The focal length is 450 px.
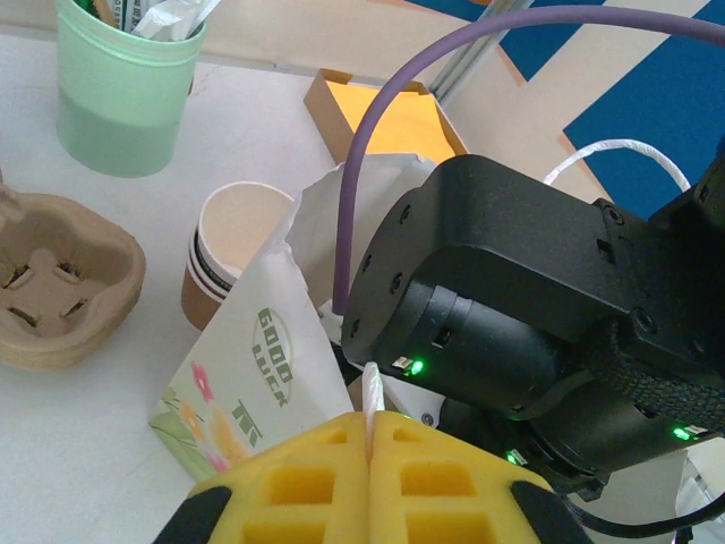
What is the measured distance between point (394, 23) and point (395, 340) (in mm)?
731

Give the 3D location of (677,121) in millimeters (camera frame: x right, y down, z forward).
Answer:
(447, -212, 626)

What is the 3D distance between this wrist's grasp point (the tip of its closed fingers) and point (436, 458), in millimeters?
25

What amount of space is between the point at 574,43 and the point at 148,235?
702mm

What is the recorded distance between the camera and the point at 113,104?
1.196 ft

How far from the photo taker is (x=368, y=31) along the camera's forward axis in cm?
70.9

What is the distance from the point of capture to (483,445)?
18.1 cm

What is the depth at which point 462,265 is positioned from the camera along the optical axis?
0.350 feet

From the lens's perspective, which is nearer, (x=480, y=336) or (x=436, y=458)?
(x=436, y=458)

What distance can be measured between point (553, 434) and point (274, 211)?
26.4cm

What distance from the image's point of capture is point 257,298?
16.5 cm

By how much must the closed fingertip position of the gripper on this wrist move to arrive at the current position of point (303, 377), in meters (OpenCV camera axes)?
(-0.023, 0.003, 0.065)

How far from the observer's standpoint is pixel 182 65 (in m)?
0.36

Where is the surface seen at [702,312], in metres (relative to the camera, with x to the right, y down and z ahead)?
(0.096, 0.012, 0.124)

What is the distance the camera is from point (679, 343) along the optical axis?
111 mm

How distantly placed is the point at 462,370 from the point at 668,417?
0.06 meters

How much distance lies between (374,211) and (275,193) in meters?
0.13

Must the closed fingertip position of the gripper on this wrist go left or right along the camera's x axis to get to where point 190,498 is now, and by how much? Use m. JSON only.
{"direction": "left", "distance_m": 0.025}

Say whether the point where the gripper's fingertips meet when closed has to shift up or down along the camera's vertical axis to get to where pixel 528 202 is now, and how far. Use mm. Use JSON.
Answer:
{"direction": "up", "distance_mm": 53}

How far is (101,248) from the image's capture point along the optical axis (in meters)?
0.32

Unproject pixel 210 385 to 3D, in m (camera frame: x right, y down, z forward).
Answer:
(-0.079, 0.059, 0.228)

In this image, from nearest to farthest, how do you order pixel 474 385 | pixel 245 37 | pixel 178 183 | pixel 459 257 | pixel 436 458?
pixel 436 458
pixel 459 257
pixel 474 385
pixel 178 183
pixel 245 37

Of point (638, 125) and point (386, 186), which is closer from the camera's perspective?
point (386, 186)

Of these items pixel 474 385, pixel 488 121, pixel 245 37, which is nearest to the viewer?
pixel 474 385

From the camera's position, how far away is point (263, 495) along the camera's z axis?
6.3 centimetres

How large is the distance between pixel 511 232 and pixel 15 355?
0.961 feet

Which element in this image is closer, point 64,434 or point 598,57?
point 64,434
